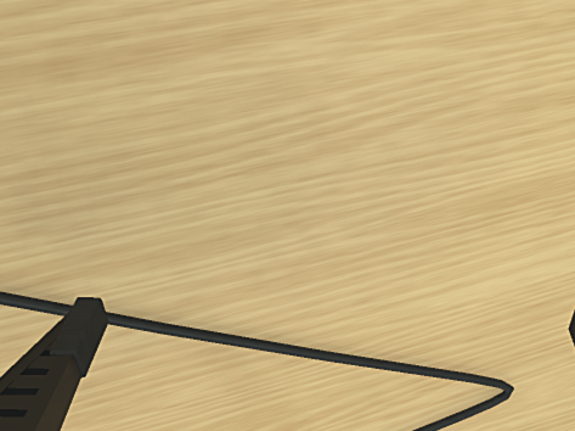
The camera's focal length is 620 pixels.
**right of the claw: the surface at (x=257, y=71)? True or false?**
False.

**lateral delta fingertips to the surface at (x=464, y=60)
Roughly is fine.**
Right 3 cm.

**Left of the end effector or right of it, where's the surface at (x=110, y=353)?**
Left.

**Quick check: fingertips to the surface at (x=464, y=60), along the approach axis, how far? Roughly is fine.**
6 cm.

